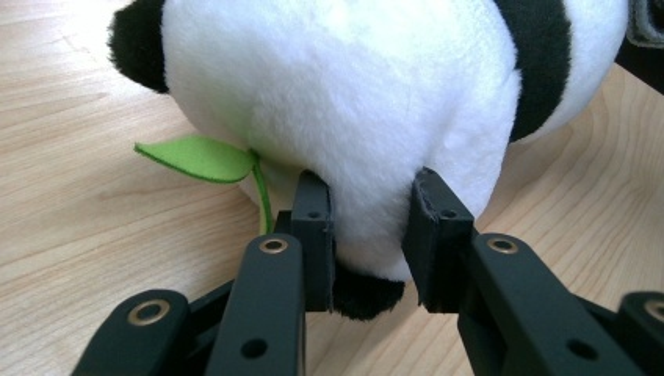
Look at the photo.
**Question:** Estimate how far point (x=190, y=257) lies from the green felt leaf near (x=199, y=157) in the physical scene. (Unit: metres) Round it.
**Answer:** 0.06m.

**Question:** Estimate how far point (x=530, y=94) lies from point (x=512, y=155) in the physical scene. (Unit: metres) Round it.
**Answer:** 0.13m.

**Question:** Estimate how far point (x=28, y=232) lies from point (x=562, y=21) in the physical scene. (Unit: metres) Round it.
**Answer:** 0.21m.

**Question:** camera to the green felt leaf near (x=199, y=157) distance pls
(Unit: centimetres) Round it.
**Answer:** 9cm.

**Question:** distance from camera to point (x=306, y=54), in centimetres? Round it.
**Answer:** 8cm.

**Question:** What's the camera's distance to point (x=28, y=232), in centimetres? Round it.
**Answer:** 13cm.

